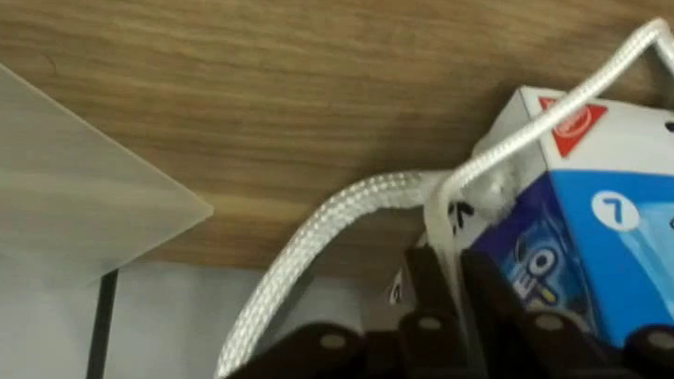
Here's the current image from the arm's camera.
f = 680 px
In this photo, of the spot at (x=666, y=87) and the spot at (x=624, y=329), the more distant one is the spot at (x=666, y=87).
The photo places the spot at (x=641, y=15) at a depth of 23.4 centimetres.
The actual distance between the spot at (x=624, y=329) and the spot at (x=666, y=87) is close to 11.9 centimetres.
